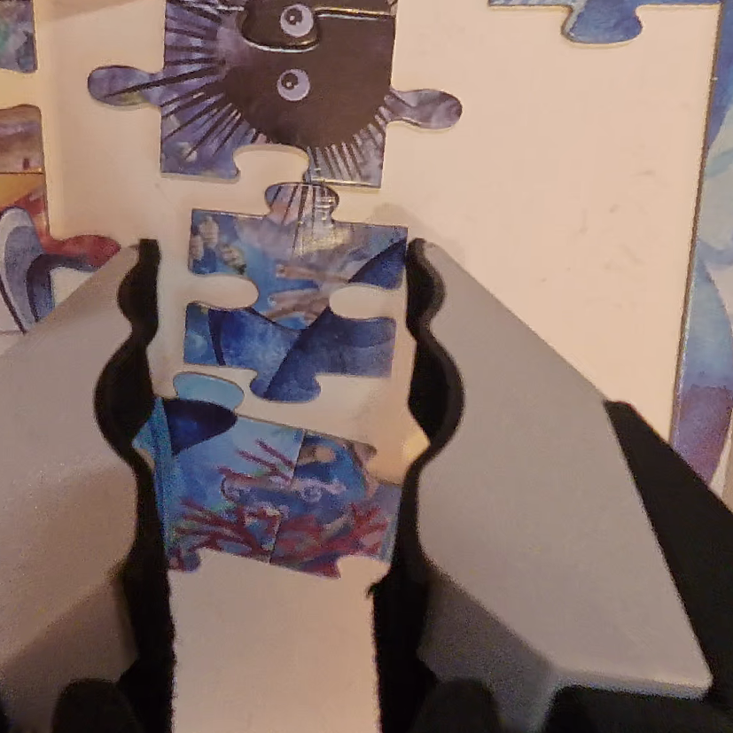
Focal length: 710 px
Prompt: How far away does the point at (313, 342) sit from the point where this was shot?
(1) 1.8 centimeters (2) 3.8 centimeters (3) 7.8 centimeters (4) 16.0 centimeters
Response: (4)

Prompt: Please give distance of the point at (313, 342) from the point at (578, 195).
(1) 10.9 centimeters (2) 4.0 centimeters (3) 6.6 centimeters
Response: (3)

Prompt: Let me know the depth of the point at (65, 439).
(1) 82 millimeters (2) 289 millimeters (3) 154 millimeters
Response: (1)

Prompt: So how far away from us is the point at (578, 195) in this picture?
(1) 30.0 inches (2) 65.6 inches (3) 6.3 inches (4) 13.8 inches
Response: (3)

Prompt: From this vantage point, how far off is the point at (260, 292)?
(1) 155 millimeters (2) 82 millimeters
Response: (1)

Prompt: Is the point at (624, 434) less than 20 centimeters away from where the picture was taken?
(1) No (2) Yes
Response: (2)

